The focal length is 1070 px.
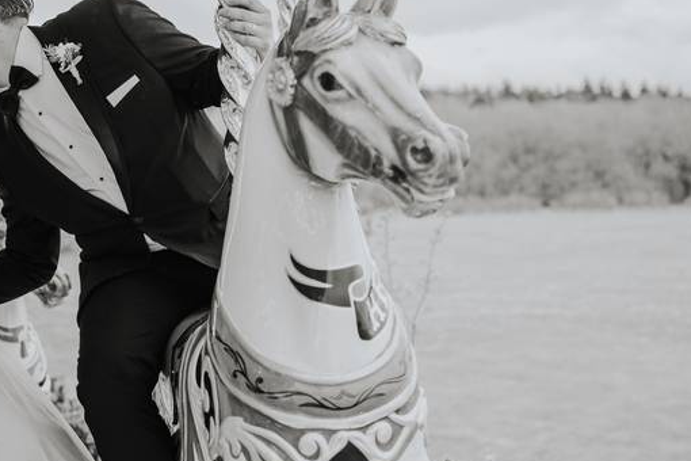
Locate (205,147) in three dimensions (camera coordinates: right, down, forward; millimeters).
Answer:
(-283, -168, 2156)

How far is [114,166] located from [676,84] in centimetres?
660

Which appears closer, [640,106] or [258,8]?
[258,8]

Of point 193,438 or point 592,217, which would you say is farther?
point 592,217

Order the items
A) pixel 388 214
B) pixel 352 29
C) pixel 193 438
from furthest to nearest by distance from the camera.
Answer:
pixel 388 214 > pixel 193 438 > pixel 352 29

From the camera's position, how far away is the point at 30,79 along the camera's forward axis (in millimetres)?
2058

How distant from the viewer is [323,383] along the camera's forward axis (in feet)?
5.53

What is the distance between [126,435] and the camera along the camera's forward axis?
202cm

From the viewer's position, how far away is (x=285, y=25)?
1955mm

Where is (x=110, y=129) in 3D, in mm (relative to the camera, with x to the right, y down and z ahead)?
(-452, -195, 2041)

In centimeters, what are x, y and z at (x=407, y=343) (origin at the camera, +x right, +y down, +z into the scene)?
(10, 19, 179)

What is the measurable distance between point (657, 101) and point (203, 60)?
6525mm

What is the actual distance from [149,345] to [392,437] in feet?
1.89

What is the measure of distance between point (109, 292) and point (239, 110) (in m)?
0.47

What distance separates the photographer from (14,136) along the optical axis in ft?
6.91

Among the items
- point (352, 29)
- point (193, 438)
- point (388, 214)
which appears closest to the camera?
point (352, 29)

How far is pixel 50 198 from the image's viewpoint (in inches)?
83.5

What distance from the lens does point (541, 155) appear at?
8314 millimetres

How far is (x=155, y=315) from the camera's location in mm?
2075

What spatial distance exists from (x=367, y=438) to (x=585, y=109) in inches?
270

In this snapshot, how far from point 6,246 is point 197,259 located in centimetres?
53

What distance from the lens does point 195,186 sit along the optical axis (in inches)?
82.2

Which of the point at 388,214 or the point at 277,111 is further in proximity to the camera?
the point at 388,214
